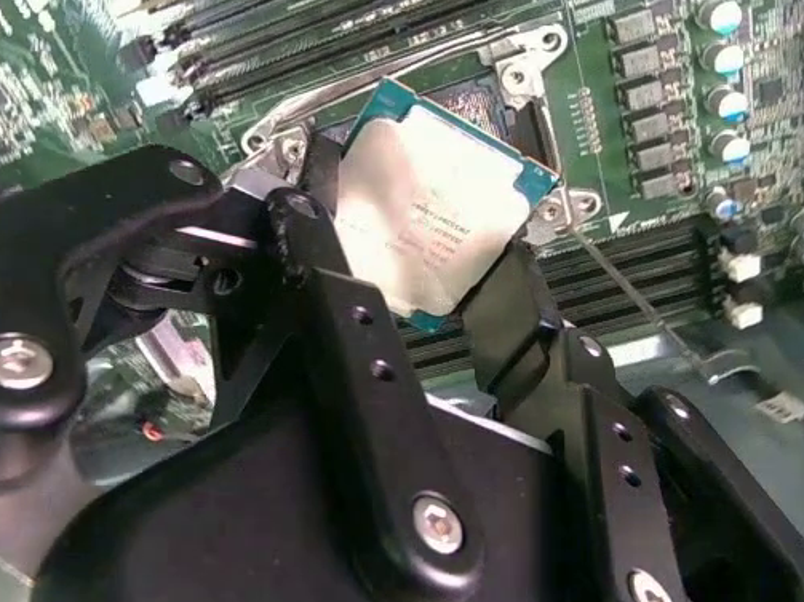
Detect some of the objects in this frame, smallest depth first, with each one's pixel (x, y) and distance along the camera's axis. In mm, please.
- silver capacitor: [724, 58]; 176 mm
- silver capacitor: [723, 101]; 183 mm
- silver capacitor: [731, 147]; 190 mm
- silver capacitor: [718, 203]; 201 mm
- black RAM slot: [566, 264]; 221 mm
- black RAM slot: [670, 285]; 223 mm
- black RAM slot: [577, 275]; 224 mm
- black RAM slot: [590, 286]; 225 mm
- black RAM slot: [670, 310]; 228 mm

